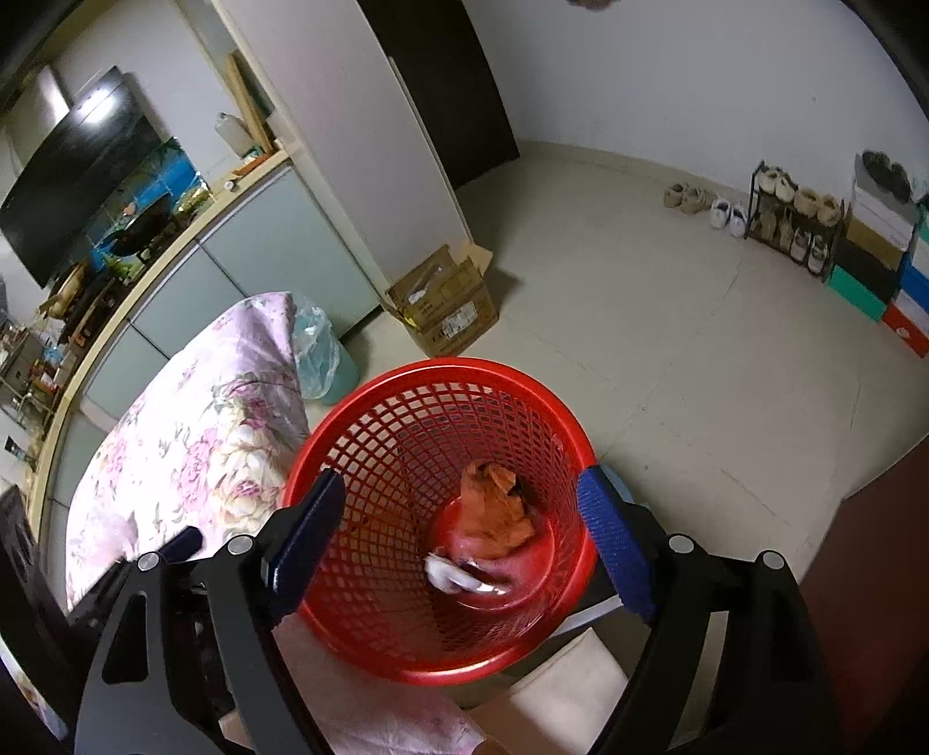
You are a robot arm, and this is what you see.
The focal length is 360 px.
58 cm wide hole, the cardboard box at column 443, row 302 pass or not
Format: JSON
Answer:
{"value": true}
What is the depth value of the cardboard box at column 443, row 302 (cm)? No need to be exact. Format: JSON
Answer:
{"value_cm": 101}
